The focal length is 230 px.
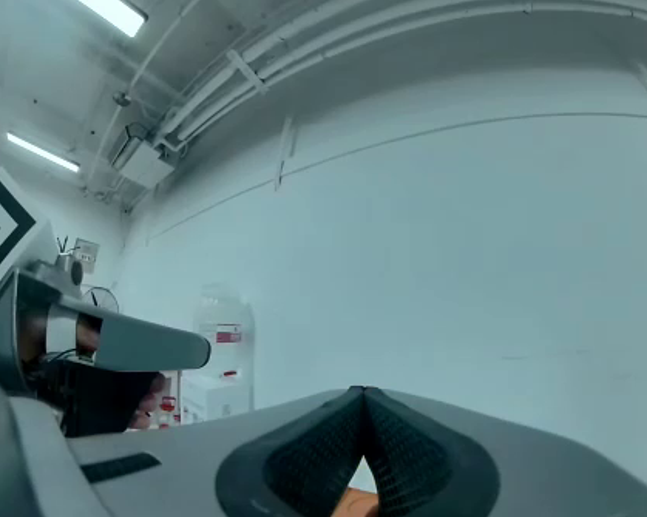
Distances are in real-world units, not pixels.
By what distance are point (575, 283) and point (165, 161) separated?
11.885 feet

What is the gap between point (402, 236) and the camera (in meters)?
0.998

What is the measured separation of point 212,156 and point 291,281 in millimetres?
2030

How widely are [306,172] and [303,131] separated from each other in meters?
0.449

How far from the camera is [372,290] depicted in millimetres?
998

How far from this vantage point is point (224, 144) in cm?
239.4

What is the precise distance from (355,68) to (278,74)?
2.243ft

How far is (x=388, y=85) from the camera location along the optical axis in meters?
1.391

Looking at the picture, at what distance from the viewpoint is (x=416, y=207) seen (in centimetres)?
100.4

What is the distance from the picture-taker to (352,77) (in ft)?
5.357

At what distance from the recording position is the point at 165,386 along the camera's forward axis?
5.177 ft

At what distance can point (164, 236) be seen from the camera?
2541mm

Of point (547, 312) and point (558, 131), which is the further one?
point (558, 131)

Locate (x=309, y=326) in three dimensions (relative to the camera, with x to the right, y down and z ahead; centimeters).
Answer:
(-7.3, 33.2, 112.4)

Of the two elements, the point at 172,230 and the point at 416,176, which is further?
the point at 172,230

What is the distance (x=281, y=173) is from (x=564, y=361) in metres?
1.846

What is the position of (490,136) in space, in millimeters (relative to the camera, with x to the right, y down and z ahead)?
(792, -621, 900)

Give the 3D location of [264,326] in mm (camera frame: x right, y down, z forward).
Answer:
(-336, 377, 1285)

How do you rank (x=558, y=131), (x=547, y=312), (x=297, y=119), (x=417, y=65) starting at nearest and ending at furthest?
(x=547, y=312) → (x=558, y=131) → (x=417, y=65) → (x=297, y=119)

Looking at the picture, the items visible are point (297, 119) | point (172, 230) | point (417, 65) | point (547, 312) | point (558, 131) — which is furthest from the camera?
point (172, 230)

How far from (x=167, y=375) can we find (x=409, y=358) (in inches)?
72.77

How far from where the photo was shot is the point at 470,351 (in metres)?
0.705

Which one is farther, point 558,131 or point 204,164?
point 204,164
